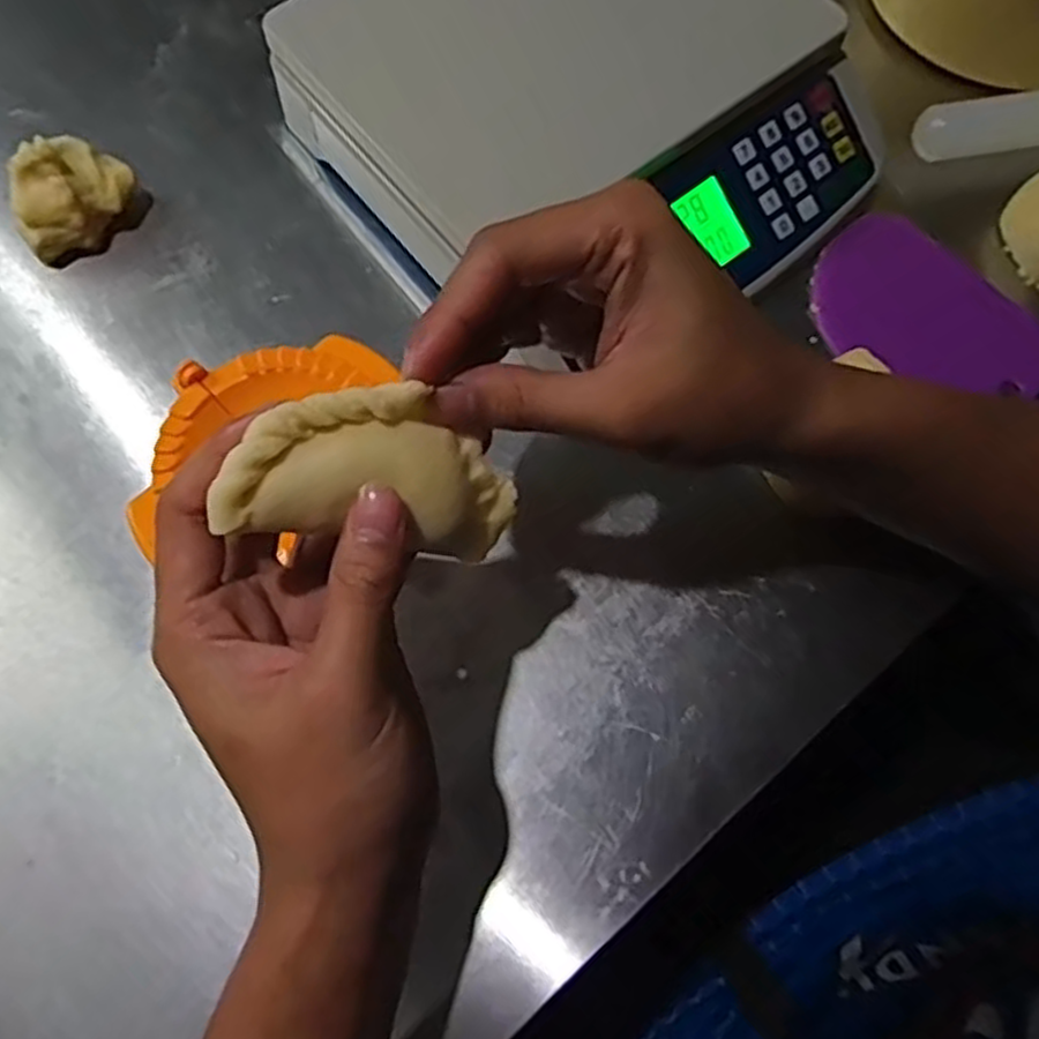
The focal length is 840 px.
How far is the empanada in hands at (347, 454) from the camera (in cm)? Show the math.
Edge pixels: (216, 473), (516, 503)
Physical size ≈ 9.0 cm
Size in the image = √((516 − 216)² + (503 − 473)²) = 301 px
Distance from the camera = focal length × physical size ÷ size in the image = 840 × 9.0 ÷ 301 = 25.1 cm
